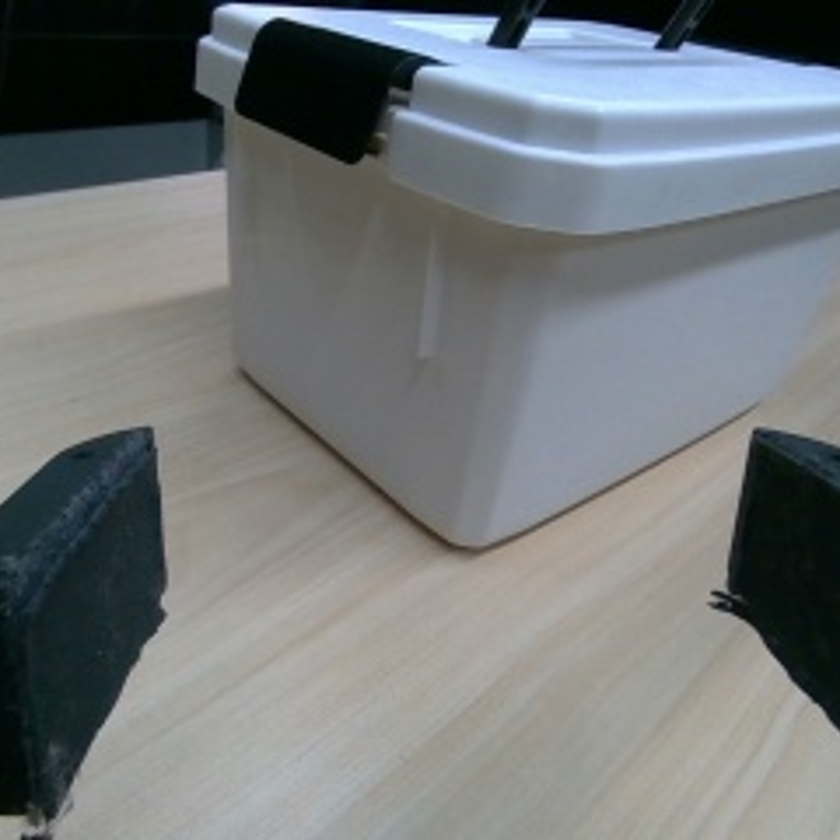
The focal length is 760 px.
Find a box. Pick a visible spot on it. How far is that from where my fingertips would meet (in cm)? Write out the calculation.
Where the fingertips would meet: pixel (446, 470), depth ≈ 11.4 cm
Box: pixel (551, 316), depth ≈ 21.1 cm
Forward = object depth − fingertip depth = 21.1 − 11.4 = 9.7 cm
Right of the fingertips ≈ 3.7 cm
Down from the fingertips ≈ -3.6 cm
Distance = √(forward² + right² + down²) = √(9.7² + 3.7² + (-3.6)²) = 11.0 cm
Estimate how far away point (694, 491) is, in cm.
30.5
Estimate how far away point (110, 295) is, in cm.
40.1
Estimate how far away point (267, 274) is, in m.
0.297
